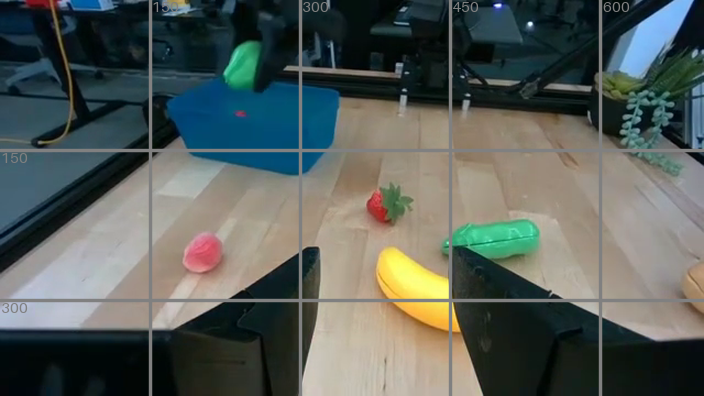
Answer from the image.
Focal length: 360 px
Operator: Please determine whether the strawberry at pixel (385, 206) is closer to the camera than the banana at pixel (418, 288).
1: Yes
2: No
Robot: 2: No
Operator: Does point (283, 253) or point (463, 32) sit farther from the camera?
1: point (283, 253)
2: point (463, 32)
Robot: 2: point (463, 32)
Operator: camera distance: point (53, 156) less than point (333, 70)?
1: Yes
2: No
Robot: 2: No
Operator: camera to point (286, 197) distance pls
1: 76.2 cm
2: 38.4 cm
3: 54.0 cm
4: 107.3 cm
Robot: 2: 38.4 cm
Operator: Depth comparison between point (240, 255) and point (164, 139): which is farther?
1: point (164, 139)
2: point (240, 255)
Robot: 1: point (164, 139)
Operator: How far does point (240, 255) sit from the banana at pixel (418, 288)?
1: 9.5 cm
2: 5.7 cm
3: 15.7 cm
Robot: 3: 15.7 cm
